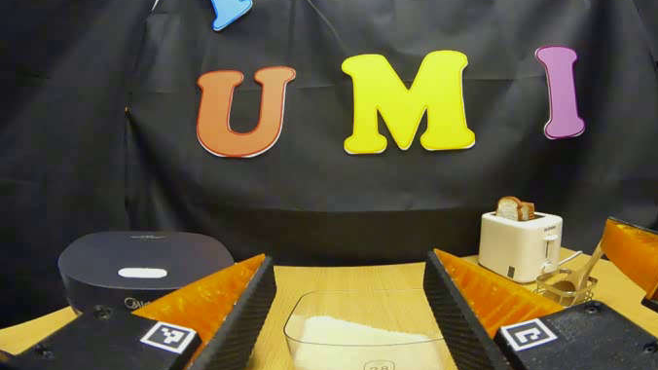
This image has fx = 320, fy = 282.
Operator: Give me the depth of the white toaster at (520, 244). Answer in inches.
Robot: 20.8 inches
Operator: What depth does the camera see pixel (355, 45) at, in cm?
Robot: 75.8 centimetres
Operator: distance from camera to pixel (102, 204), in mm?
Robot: 809 millimetres
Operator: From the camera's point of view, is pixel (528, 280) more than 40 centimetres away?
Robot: yes
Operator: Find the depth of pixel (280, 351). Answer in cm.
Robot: 41.7 centimetres
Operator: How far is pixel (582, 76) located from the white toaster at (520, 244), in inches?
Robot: 22.0 inches
